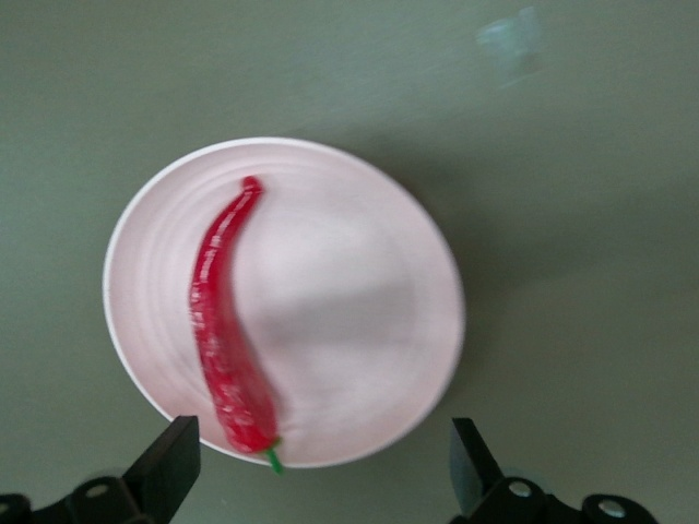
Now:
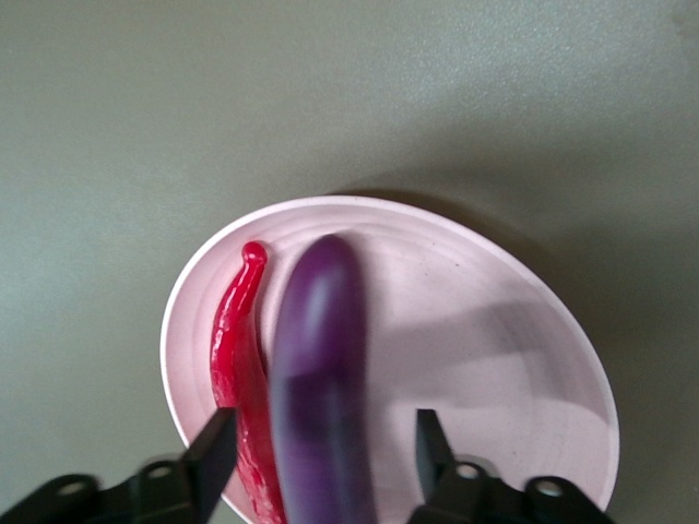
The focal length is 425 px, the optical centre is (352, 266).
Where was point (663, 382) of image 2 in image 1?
[488, 276]
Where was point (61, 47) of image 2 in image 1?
out of view
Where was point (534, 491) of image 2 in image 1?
on the gripper
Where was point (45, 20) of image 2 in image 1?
out of view
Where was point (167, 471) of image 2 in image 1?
on the gripper
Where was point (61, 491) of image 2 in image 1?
on the gripper
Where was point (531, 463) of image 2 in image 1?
[409, 345]
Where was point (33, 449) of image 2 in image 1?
out of view
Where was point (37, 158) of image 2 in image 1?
out of view
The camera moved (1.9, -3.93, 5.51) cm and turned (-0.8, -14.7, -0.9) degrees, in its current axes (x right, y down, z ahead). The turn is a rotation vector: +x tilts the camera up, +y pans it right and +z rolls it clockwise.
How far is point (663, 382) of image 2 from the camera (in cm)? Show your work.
In image 1: (488, 276)
Lens distortion: small
With the camera's turn undone = (488, 276) rotated by (0.8, 14.7, 0.9) degrees = (622, 274)
Parallax in y = 274 - 382 = -108 px
Pixels from centre = 274 - 266 = 8 px
Depth = (focal length * move down - pixels from centre * move ahead) / parallax = (425 * (-3.93) - 8 * 5.51) / (-108) = (-1670.25 - 44.08) / (-108) = -1714.33 / (-108) = 15.9 cm
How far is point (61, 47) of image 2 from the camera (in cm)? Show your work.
In image 1: out of view, so can't triangulate
Estimated depth ≈ 19.2 cm
